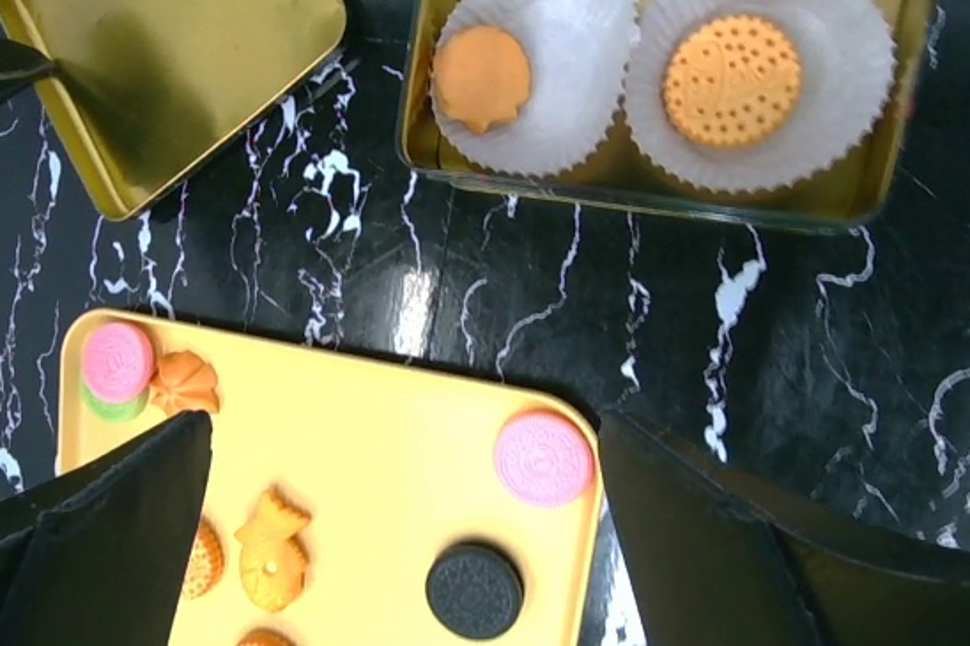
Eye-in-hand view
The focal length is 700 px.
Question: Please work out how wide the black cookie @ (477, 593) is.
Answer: 0.045 meters

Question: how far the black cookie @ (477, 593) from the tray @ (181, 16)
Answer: 0.325 meters

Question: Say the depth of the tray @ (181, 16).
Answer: 0.359 meters

